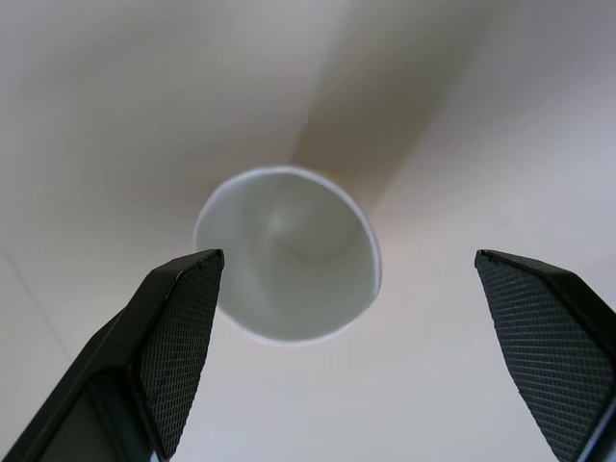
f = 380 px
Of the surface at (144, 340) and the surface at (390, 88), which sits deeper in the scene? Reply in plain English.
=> The surface at (390, 88).
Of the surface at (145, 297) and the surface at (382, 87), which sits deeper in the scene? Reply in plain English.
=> The surface at (382, 87).
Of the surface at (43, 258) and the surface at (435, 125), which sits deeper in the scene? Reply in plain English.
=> The surface at (43, 258).
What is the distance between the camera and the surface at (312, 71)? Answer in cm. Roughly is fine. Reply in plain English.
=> About 21 centimetres from the camera.
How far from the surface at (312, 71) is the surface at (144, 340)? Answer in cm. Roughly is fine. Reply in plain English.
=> 19 centimetres or so.
